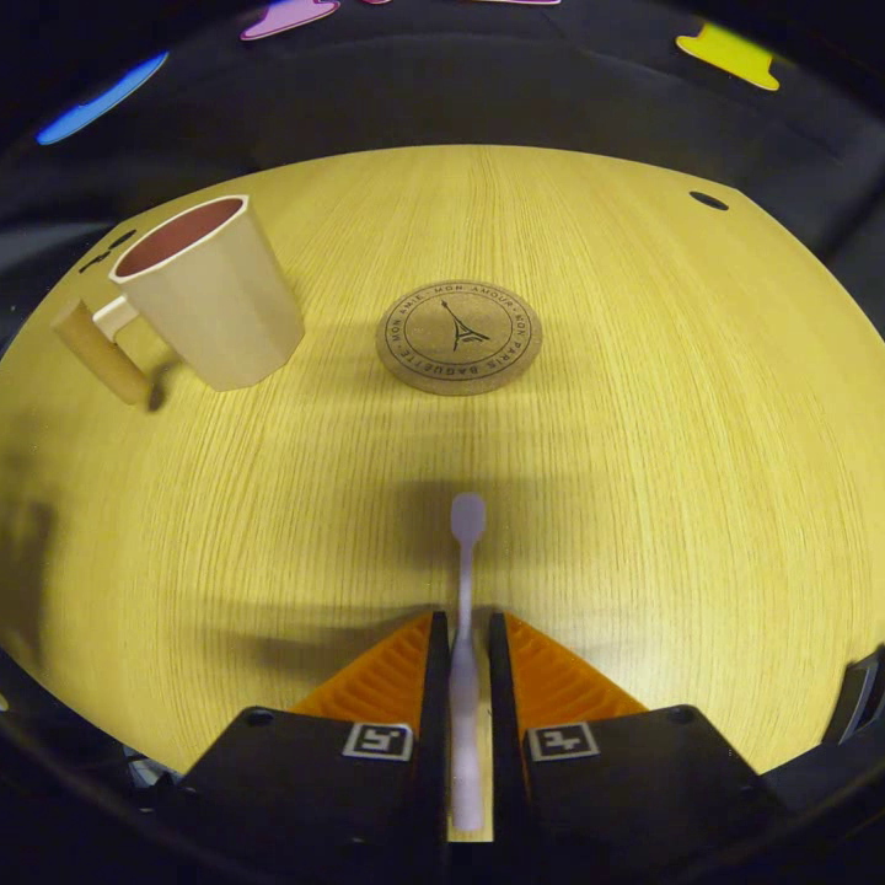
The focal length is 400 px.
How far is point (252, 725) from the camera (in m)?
0.063
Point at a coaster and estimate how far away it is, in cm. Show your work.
Pixel: (460, 330)
Edges: (376, 338), (541, 338)
Size in pixels = 541 - 376 = 165 px
Real size ≈ 9.6 cm
Depth = focal length * real size / size in pixels = 400 * 9.6 / 165 = 23.3 cm
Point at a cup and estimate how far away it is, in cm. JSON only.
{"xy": [198, 274], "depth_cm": 13.0}
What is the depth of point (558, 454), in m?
0.182
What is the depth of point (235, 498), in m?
0.179
